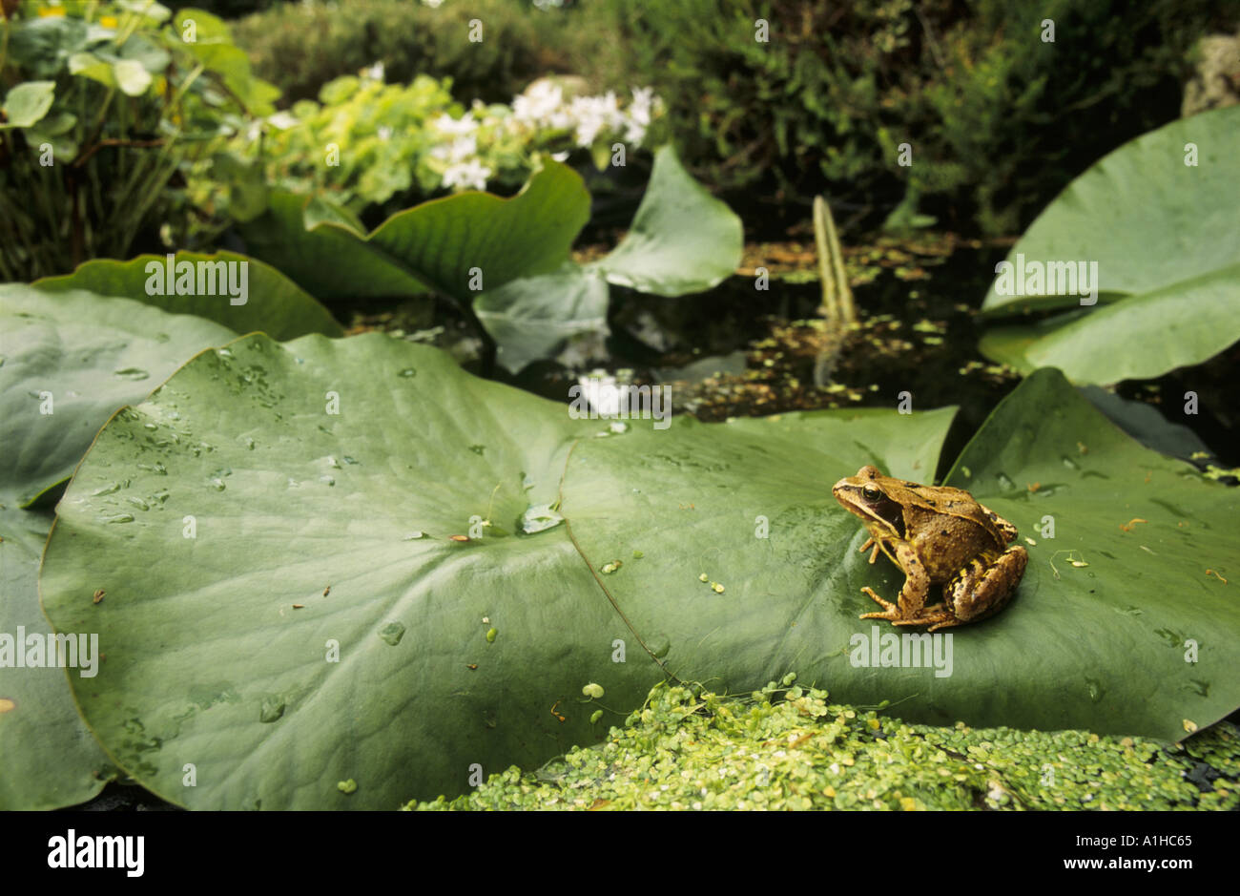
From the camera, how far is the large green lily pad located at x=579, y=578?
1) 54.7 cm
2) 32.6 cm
2
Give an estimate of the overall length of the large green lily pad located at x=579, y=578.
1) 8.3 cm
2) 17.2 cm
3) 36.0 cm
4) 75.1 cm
3
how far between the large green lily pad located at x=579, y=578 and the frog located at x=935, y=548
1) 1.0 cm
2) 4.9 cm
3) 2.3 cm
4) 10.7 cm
4
